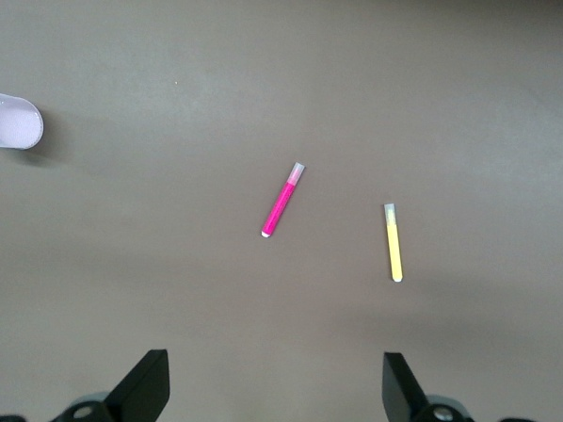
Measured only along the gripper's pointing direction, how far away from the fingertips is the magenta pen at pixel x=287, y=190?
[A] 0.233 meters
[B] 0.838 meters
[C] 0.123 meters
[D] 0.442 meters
D
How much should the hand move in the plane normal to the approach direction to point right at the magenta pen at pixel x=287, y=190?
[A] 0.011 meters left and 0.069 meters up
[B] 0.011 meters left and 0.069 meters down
A
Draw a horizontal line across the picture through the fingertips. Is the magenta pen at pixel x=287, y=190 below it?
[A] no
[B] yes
A
